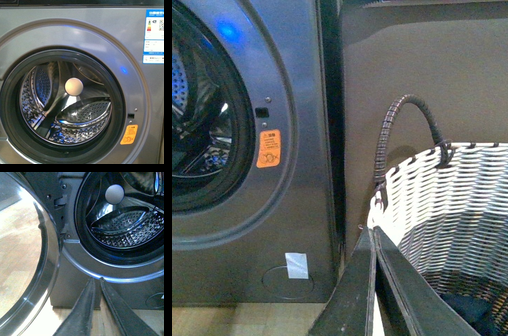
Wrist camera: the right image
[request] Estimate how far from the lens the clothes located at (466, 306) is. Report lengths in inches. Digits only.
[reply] 20.0
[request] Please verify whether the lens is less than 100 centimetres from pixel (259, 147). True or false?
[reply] True.
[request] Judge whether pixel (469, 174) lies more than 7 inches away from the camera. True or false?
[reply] True.
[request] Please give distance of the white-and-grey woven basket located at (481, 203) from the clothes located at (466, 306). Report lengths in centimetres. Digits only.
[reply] 22.4
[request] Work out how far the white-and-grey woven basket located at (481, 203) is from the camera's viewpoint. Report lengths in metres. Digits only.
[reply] 0.420
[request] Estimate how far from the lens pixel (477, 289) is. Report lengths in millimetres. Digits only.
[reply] 507
